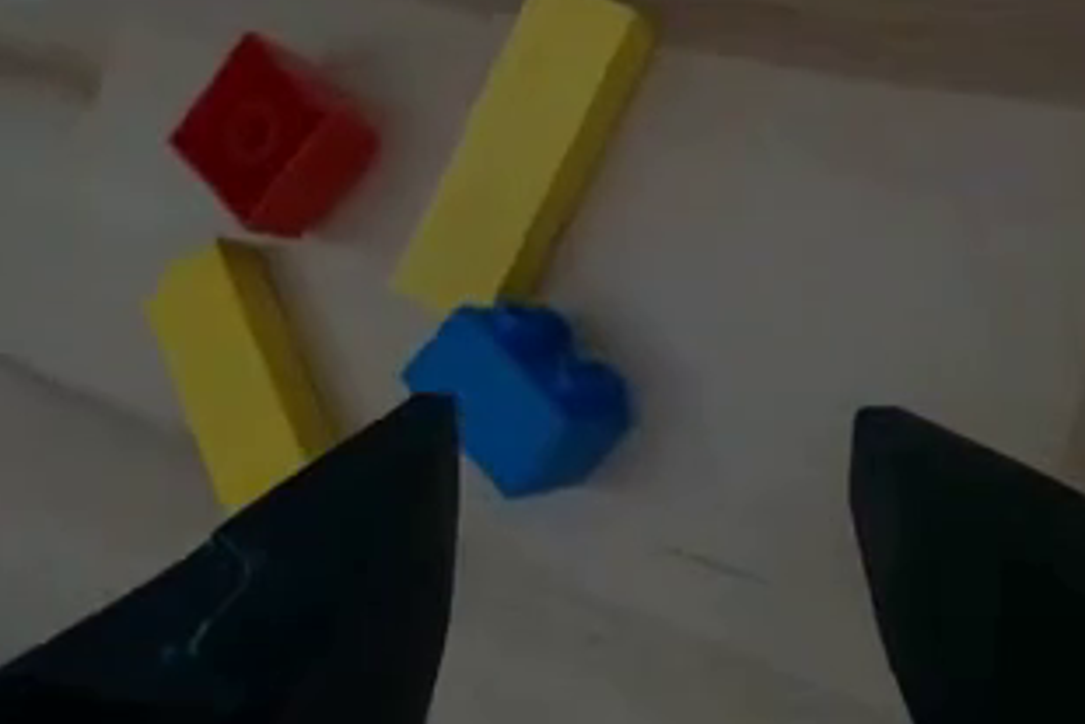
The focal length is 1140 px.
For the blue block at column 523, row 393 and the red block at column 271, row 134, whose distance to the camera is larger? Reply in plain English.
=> Looks like the red block.
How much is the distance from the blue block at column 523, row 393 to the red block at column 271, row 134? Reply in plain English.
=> ~85 mm
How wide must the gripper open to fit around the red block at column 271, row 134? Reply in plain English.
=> Close to 39 mm.
